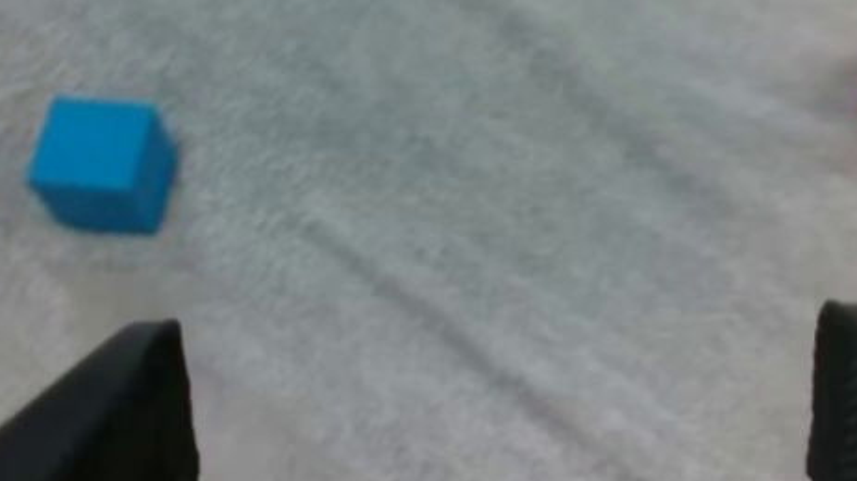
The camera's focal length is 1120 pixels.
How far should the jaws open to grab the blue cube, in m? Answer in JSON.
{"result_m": 0.058}
